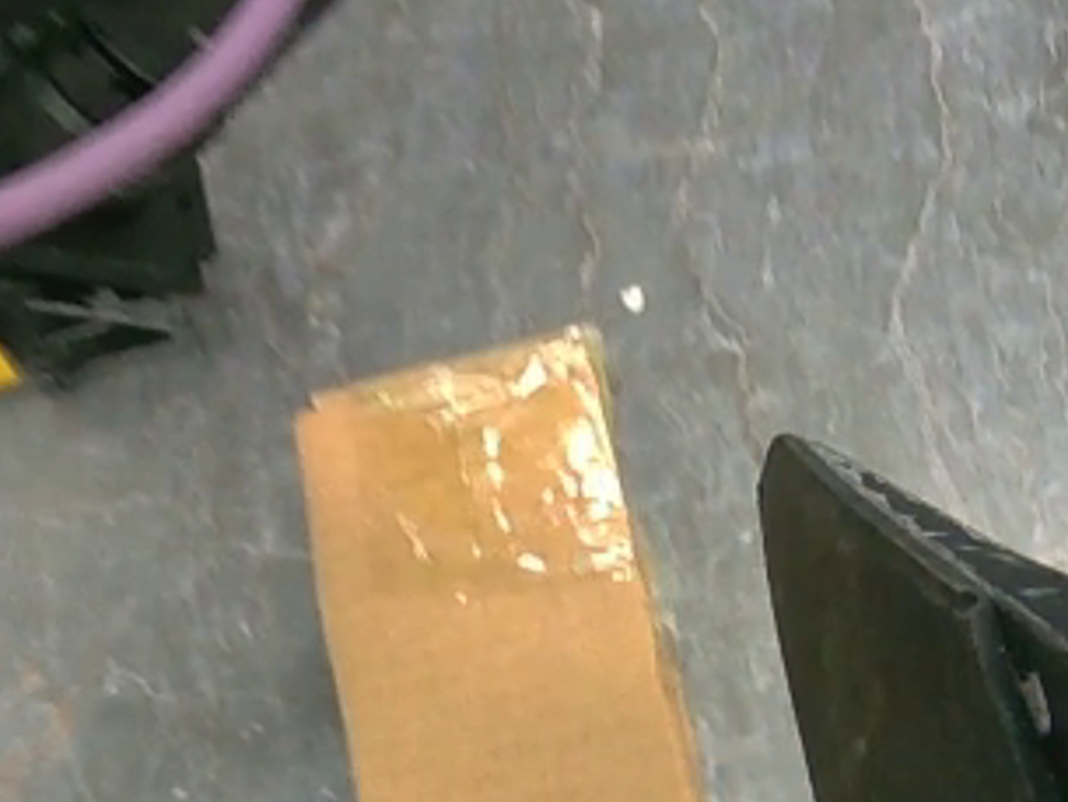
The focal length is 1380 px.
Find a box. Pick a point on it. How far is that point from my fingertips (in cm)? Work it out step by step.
Where the fingertips would meet: at (365, 478), depth ~ 14.9 cm
Box: at (519, 740), depth ~ 20.5 cm
Forward = object depth - fingertip depth = 20.5 - 14.9 = 5.6 cm
Right of the fingertips ~ 2.2 cm
Down from the fingertips ~ 4.6 cm
Total distance = sqrt(forward**2 + right**2 + down**2) = sqrt(5.6**2 + 2.2**2 + 4.6**2) = 7.6 cm
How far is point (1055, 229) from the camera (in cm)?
40.3
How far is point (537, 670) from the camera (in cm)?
20.9
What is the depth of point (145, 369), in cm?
45.2
